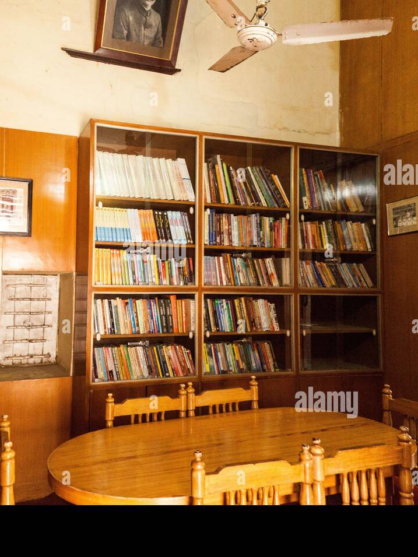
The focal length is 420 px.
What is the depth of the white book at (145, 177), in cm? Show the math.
Edge pixels: (144, 156), (148, 198)
Real size: about 32.6 cm
Size in pixels = sqrt((148 - 144)^2 + (198 - 156)^2) = 42 px
Depth = focal length * real size / size in pixels = 420 * 32.6 / 42 = 326.0 cm
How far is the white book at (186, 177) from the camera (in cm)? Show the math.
Edge pixels: (179, 157), (194, 201)
Real size: about 36.6 cm
Size in pixels = sqrt((194 - 179)^2 + (201 - 157)^2) = 46 px
Depth = focal length * real size / size in pixels = 420 * 36.6 / 46 = 334.2 cm
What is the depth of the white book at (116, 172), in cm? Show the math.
Edge pixels: (116, 154), (118, 196)
Real size: about 31.7 cm
Size in pixels = sqrt((118 - 116)^2 + (196 - 154)^2) = 42 px
Depth = focal length * real size / size in pixels = 420 * 31.7 / 42 = 317.0 cm
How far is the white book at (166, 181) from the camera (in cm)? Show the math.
Edge pixels: (162, 158), (169, 199)
Real size: about 32.7 cm
Size in pixels = sqrt((169 - 162)^2 + (199 - 158)^2) = 42 px
Depth = focal length * real size / size in pixels = 420 * 32.7 / 42 = 327.0 cm
